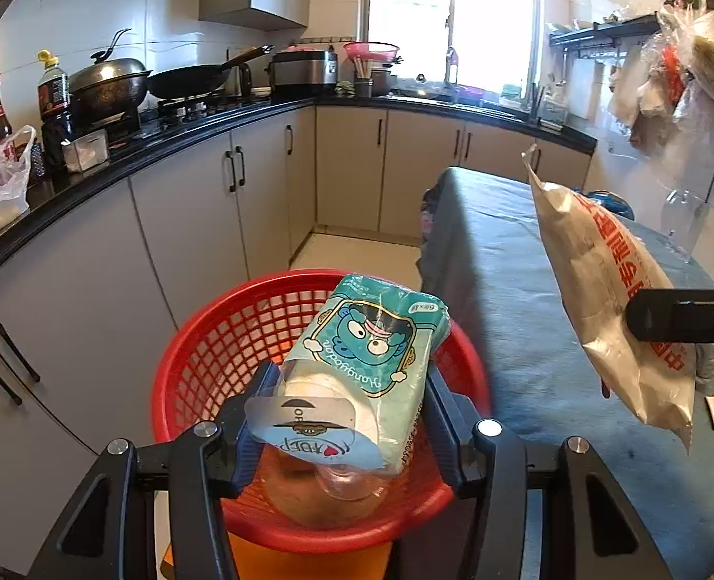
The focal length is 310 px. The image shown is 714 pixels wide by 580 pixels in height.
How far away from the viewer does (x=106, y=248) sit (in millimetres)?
437

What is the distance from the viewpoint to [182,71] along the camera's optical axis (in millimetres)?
682

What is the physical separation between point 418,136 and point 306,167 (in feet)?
1.830

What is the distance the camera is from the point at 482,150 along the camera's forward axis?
131.2 cm

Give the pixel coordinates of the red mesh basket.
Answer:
(208, 349)

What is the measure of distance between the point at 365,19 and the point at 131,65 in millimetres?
1606

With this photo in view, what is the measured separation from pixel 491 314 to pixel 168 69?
4.897 ft

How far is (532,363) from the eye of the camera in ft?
0.639

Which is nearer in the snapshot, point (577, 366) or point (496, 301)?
point (577, 366)

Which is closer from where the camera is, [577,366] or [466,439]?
[466,439]

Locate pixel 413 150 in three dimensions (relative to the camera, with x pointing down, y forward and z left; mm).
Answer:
(-672, 1389, -278)

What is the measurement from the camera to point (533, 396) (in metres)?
0.172

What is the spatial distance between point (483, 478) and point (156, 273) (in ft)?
2.374

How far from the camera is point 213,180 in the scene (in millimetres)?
746

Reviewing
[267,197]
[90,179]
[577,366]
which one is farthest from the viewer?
[267,197]

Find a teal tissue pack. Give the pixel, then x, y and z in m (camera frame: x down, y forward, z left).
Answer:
[370, 354], at (0.023, 0.111, -0.005)

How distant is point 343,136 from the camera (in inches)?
55.61

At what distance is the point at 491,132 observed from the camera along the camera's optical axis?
1.252 meters

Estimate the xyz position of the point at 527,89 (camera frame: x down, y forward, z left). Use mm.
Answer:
(-1257, 1461, -1089)

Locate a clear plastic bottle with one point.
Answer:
(345, 482)
